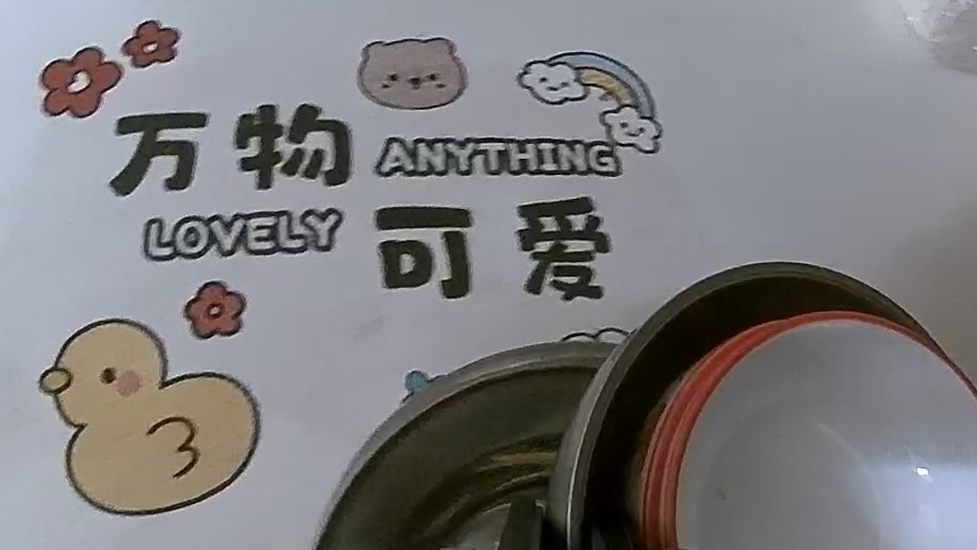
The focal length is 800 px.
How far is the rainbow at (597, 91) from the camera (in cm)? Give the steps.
Actual span ~ 5.5 cm
Edges: (540, 59), (660, 127)
Apparent span = sqrt((660 - 540)**2 + (127 - 59)**2) = 138 px
Depth = focal length * actual span / apparent span = 800 * 5.5 / 138 = 31.9 cm
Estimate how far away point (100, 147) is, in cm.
24.0
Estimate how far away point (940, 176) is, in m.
0.352
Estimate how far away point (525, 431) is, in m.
0.159
